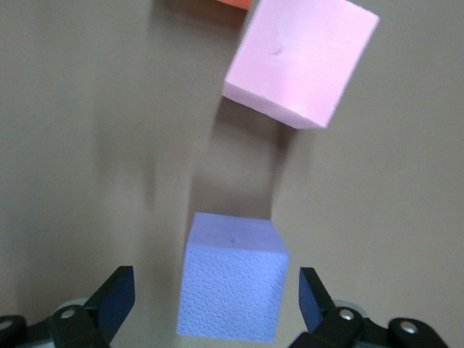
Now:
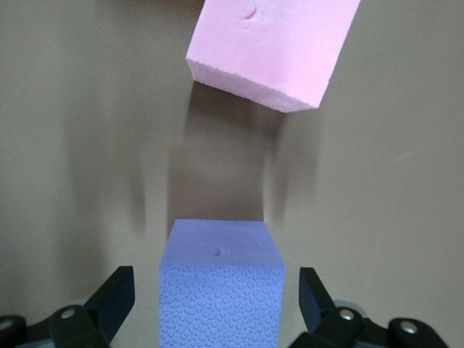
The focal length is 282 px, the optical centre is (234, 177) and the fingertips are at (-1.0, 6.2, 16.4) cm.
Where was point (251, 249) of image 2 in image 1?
[260, 240]
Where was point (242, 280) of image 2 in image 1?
[253, 263]
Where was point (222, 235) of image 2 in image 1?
[236, 228]
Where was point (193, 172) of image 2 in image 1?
[214, 173]
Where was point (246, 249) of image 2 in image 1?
[256, 239]
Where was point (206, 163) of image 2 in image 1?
[225, 166]
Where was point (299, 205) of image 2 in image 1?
[302, 209]
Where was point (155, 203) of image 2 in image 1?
[179, 197]
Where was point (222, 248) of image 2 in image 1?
[237, 237]
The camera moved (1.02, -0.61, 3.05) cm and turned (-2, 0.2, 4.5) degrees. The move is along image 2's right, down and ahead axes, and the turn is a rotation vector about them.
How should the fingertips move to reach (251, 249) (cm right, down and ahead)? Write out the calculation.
In image 1: (260, 240)
Lens distortion: small
With the camera's turn undone = (260, 240) rotated by (2, -0.2, -4.5) degrees = (263, 228)
Disparity in y = 228 - 249 = -21 px
Pixels from centre = 228 - 177 = 51 px
Depth = (focal length * move down - pixels from centre * move ahead) / disparity = (282 * (-0.61) - 51 * 3.05) / (-21) = (-172.02 - 155.55) / (-21) = -327.57 / (-21) = 15.6 cm
Right of the camera = (x - centre x) * depth / focal length = (251 - 234) * 15.6 / 282 = 0.9 cm
Down from the camera = (y - centre y) * depth / focal length = (249 - 177) * 15.6 / 282 = 4.0 cm
From the fingertips = (right, down, depth) - fingertips = (0.9, 4.0, 15.6) - (-1.0, 6.2, 16.4) = (1.9, -2.2, -0.8) cm
Between the fingers? no
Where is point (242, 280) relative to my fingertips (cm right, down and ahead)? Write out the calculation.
In image 1: (253, 263)
Lens distortion: small
With the camera's turn undone = (253, 263) rotated by (2, -0.2, -4.5) degrees = (258, 251)
Disparity in y = 251 - 280 = -29 px
Pixels from centre = 251 - 177 = 74 px
Depth = (focal length * move down - pixels from centre * move ahead) / disparity = (282 * (-0.61) - 74 * 3.05) / (-29) = (-172.02 - 225.7) / (-29) = -397.72 / (-29) = 13.7 cm
Right of the camera = (x - centre x) * depth / focal length = (242 - 234) * 13.7 / 282 = 0.4 cm
Down from the camera = (y - centre y) * depth / focal length = (280 - 177) * 13.7 / 282 = 5.0 cm
From the fingertips = (right, down, depth) - fingertips = (0.4, 5.0, 13.7) - (-1.0, 6.2, 16.4) = (1.4, -1.2, -2.7) cm
Between the fingers? maybe
